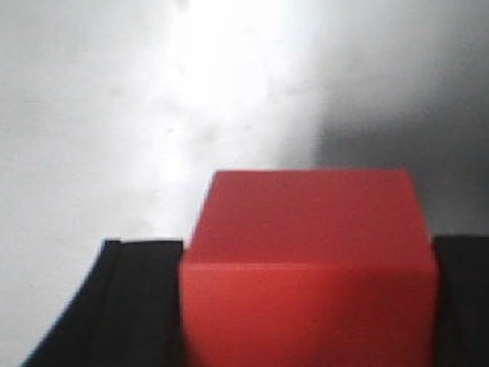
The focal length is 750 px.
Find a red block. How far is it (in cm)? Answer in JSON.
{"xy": [310, 267], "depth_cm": 10.0}
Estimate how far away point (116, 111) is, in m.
0.234
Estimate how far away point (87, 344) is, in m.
0.089
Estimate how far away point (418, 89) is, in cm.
22.5
